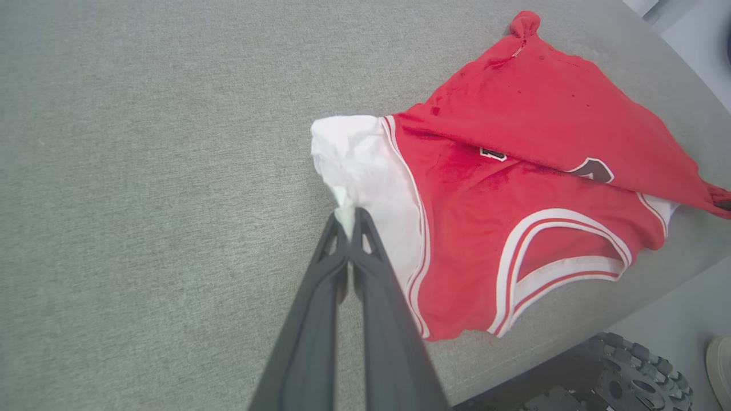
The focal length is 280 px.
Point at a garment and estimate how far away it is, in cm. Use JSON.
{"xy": [485, 228], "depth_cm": 22.7}
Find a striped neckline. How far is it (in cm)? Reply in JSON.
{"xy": [565, 251], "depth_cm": 23.9}
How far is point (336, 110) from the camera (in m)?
0.245
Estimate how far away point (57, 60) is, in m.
0.227
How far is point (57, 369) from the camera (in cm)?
15.2
